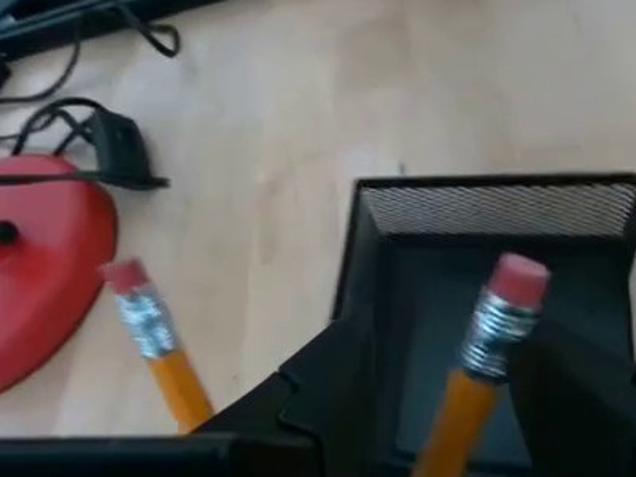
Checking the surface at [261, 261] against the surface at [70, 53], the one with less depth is the surface at [261, 261].
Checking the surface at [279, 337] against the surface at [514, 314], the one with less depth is the surface at [514, 314].
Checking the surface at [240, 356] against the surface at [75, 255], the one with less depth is the surface at [240, 356].
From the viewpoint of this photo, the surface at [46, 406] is 267 mm away.
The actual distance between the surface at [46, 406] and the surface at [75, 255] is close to 74 mm.
